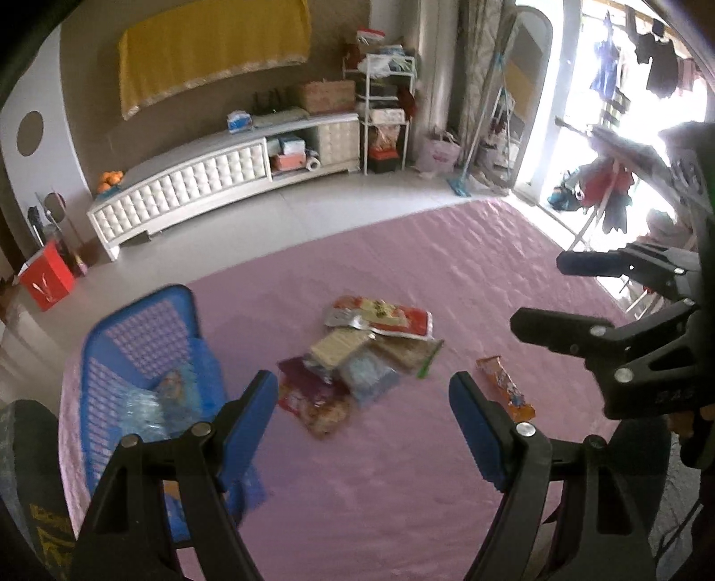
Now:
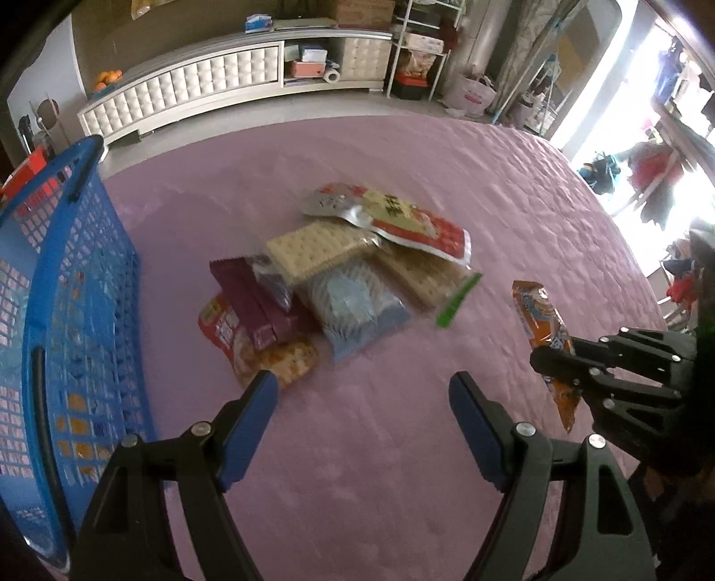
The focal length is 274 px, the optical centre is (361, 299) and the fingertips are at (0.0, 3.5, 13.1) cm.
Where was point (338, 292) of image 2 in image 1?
[356, 370]
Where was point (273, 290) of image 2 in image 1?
[318, 374]
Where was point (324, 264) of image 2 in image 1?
[347, 356]
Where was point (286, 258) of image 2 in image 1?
[324, 356]
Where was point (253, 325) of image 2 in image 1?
[310, 395]
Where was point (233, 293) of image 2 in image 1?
[295, 379]
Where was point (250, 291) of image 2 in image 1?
[304, 376]
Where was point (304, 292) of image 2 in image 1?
[337, 373]
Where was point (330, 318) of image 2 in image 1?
[353, 385]
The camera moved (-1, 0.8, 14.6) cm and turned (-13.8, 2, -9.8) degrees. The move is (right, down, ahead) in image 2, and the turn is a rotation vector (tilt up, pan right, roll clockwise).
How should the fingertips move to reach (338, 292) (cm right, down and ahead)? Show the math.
In image 1: (356, 370)
Lens distortion: small
Corrected for the turn = (356, 370) rotated by (13.8, -2, 9.8) degrees = (341, 300)
Disparity in y = 300 − 292 = 8 px, too small to triangulate
Depth by eye ≈ 18.5 cm
Right of the camera = (x − centre x) × depth ÷ focal length = (338 − 361) × 18.5 ÷ 274 = -1.6 cm
Down from the camera = (y − centre y) × depth ÷ focal length = (292 − 299) × 18.5 ÷ 274 = -0.5 cm
From the fingertips = (right, down, depth) − fingertips = (-1.6, -0.5, 18.5) − (0.0, 3.5, 13.1) = (-1.6, -4.0, 5.4) cm
Between the fingers? no
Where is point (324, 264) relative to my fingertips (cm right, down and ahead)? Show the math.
In image 1: (347, 356)
Lens distortion: too large to triangulate
Depth by eye ≈ 18.1 cm
Right of the camera = (x − centre x) × depth ÷ focal length = (324 − 361) × 18.1 ÷ 274 = -2.4 cm
Down from the camera = (y − centre y) × depth ÷ focal length = (264 − 299) × 18.1 ÷ 274 = -2.3 cm
From the fingertips = (right, down, depth) − fingertips = (-2.4, -2.3, 18.1) − (0.0, 3.5, 13.1) = (-2.4, -5.8, 5.0) cm
Between the fingers? no
